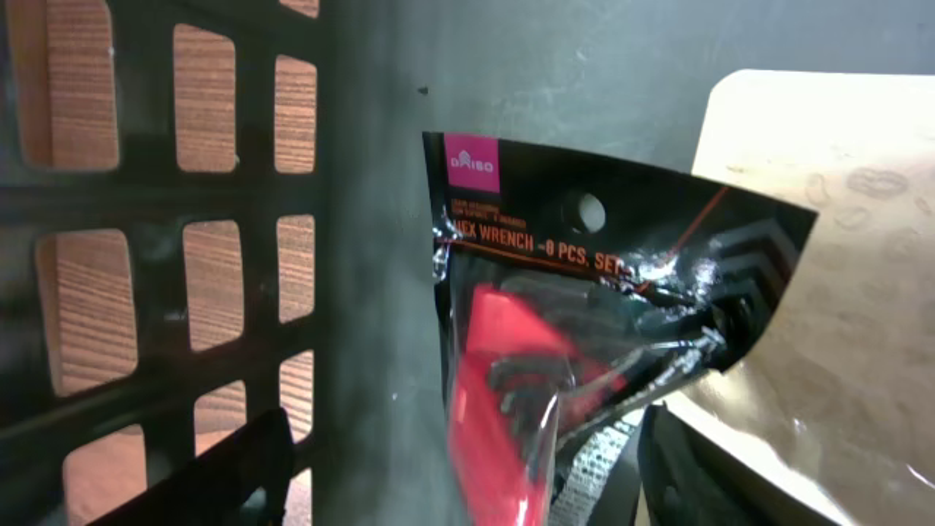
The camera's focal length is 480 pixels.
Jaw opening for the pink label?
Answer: 1.2 centimeters
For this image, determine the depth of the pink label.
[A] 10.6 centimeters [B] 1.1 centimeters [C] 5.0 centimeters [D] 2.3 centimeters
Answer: A
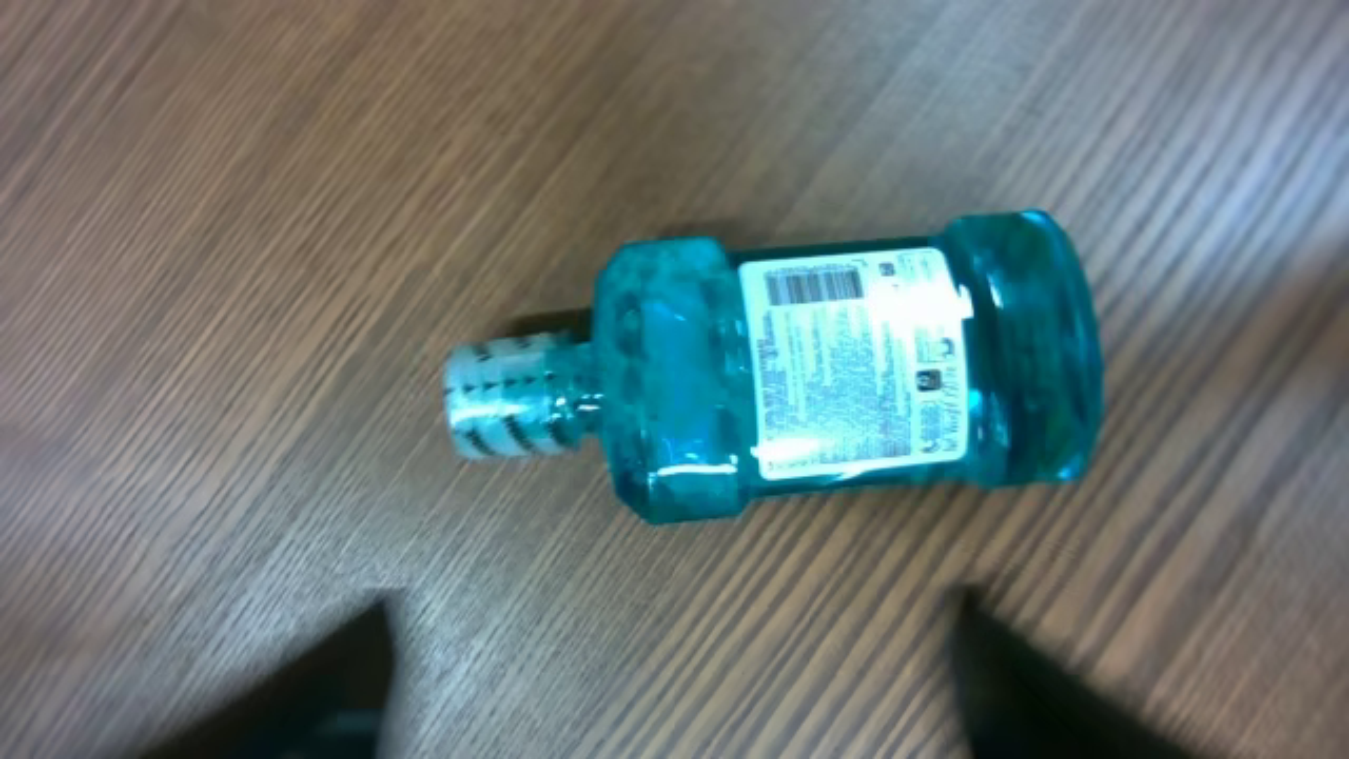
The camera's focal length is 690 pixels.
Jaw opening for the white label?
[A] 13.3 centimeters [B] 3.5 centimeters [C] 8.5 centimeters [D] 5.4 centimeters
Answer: D
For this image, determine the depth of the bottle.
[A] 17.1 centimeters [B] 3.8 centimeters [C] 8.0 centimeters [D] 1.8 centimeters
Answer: A
